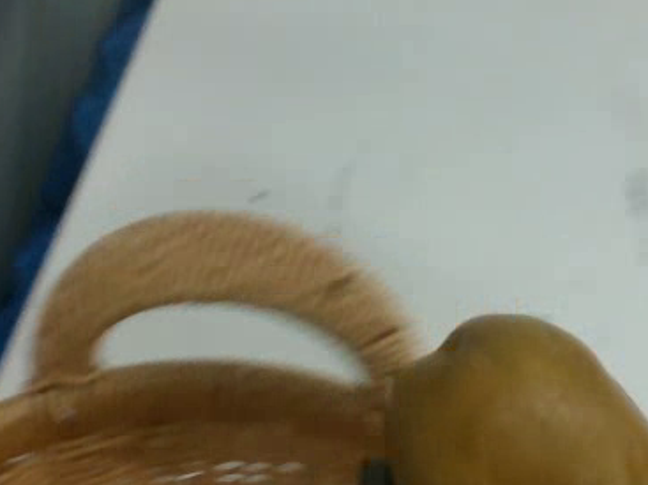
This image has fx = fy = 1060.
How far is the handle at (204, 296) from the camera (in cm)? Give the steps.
Real span ≈ 8.5 cm
Edges: (49, 299), (389, 294)
Apparent span = √((389 − 49)² + (299 − 294)²) = 340 px
Distance = focal length × real span / apparent span = 1060 × 8.5 / 340 = 26.5 cm
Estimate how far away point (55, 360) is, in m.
0.280
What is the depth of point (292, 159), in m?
0.419
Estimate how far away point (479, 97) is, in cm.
42.5
